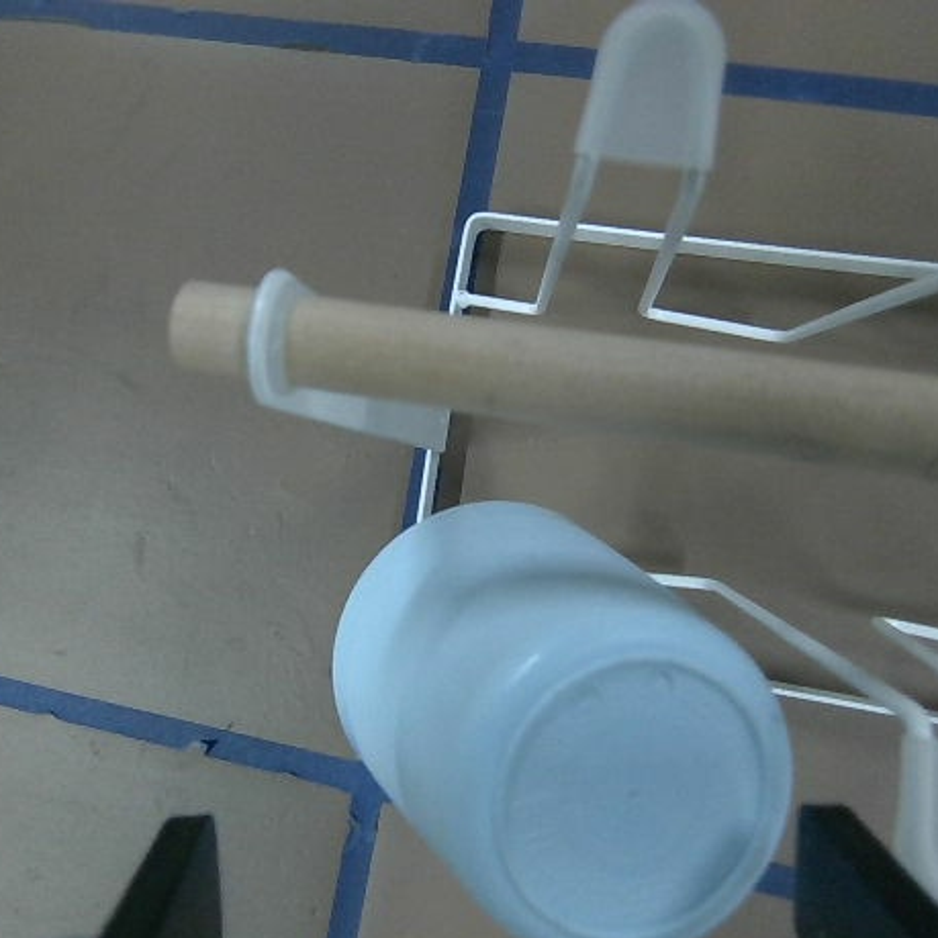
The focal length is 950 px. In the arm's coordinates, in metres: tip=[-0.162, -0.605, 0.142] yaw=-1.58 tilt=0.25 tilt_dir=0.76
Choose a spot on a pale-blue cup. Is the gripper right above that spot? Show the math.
Pale-blue cup: at (560, 734)
Spot straight below the gripper: (503, 839)
Error right in the image ~ 0.011 m
Error up in the image ~ 0.021 m
Image right, in the arm's axes = (cos(yaw), sin(yaw)) = (cos(-1.58), sin(-1.58)) = (-0.009, -1.000)
Image up, in the arm's axes = (-sin(yaw), cos(yaw)) = (1.000, -0.009)
Move = error right * image right + error up * image up = 0.011 * (-0.009, -1.000) + 0.021 * (1.000, -0.009) = (0.021, -0.011) m
Target = tip + move = (-0.162, -0.605) + (0.021, -0.011) = (-0.141, -0.616) m
Length of the move = sqrt(0.021**2 + (-0.011)**2) = 0.024 m
Lined up (within 0.02 m)? 0.024 >= 0.02, so no
